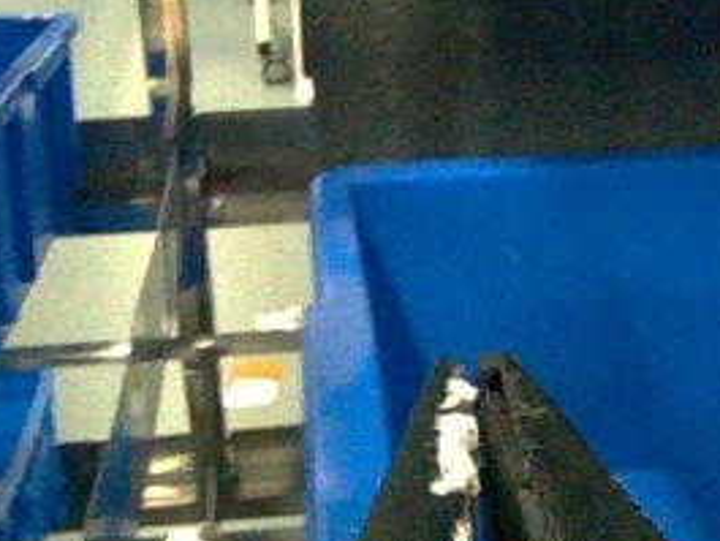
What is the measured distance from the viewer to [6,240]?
2.357 feet

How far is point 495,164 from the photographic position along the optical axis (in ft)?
1.588

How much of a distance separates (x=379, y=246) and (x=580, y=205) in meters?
0.091

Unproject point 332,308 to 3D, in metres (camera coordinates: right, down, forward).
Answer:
(-0.009, 0.013, 0.377)

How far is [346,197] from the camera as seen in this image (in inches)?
17.89

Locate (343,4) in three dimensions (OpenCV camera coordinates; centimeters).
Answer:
(-0.7, -11.4, 46.1)

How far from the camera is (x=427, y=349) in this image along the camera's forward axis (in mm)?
515

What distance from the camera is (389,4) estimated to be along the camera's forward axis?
0.462 meters

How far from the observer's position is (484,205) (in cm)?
48.6

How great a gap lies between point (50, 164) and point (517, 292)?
0.482 meters

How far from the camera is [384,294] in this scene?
49.6 centimetres

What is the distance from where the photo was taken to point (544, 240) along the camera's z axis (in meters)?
0.496

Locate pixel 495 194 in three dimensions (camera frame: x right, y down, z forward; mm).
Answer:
(59, -34, 484)

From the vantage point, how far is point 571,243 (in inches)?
19.59
